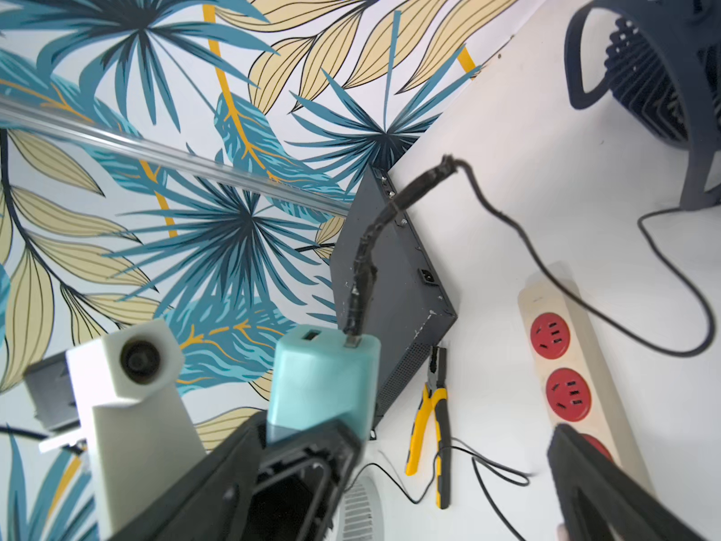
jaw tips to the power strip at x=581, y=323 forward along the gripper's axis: 0.15 m
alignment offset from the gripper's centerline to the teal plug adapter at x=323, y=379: left 0.03 m, then up 0.00 m
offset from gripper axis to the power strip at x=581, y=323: right 0.15 m, then down 0.07 m
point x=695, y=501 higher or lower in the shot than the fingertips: lower
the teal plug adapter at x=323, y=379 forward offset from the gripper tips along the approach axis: 0.02 m
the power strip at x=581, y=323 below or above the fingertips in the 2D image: above
